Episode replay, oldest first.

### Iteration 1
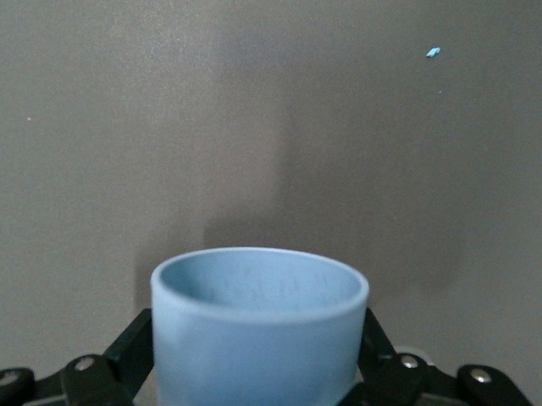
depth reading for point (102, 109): 16.2 cm

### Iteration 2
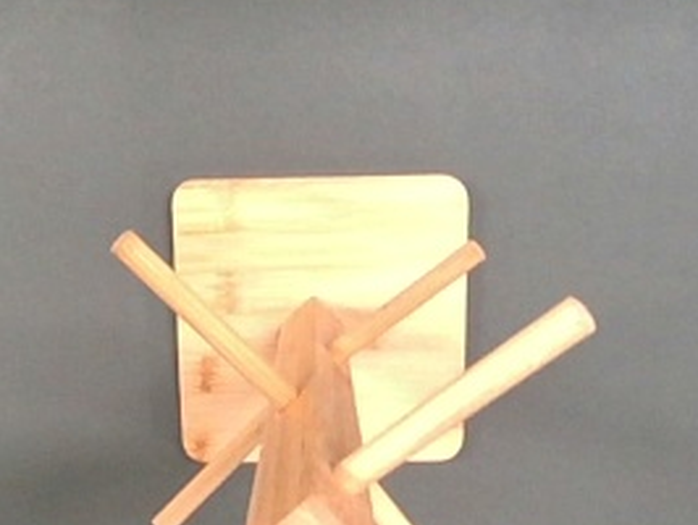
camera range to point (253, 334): 57.3 cm
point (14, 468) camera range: 58.5 cm
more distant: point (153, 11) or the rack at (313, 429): point (153, 11)
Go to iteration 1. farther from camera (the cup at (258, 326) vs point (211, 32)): point (211, 32)
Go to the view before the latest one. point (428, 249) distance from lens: 16.8 cm
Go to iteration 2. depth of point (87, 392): 58.3 cm
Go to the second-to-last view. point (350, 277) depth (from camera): 14.8 cm
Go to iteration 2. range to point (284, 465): 28.7 cm
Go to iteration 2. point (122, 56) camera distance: 56.8 cm
